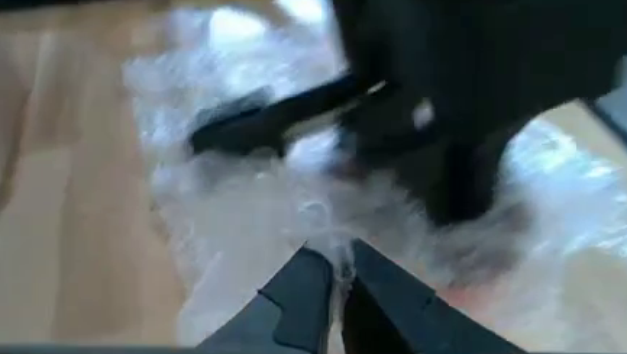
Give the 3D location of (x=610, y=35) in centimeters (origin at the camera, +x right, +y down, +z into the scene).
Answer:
(8.0, -3.8, 13.0)

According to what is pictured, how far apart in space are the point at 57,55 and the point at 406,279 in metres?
0.46

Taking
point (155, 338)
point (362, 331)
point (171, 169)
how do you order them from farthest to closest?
1. point (171, 169)
2. point (155, 338)
3. point (362, 331)

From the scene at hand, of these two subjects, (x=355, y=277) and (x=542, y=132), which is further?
(x=542, y=132)

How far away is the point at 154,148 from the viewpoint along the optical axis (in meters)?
0.35

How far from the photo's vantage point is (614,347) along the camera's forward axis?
10.33 inches

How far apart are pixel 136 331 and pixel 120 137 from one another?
0.16 m

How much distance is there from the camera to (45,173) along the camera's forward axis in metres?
0.33

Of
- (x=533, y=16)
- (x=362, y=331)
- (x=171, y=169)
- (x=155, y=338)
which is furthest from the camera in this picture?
(x=171, y=169)

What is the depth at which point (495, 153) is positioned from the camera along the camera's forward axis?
0.623 feet

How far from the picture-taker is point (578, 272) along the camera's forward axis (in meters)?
0.29

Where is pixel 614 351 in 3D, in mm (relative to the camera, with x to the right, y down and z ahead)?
(163, 95, 261)

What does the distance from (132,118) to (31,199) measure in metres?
0.10

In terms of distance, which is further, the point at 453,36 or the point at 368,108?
the point at 368,108

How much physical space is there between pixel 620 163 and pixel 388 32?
286 millimetres

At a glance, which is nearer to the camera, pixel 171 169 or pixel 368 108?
pixel 368 108

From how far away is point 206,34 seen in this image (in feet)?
1.49

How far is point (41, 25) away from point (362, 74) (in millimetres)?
424

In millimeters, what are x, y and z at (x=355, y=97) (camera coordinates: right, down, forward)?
(17, -32, 190)

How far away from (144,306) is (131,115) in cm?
17.4

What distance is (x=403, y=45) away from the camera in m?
0.15

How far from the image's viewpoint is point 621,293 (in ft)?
0.93

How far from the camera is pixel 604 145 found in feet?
1.20
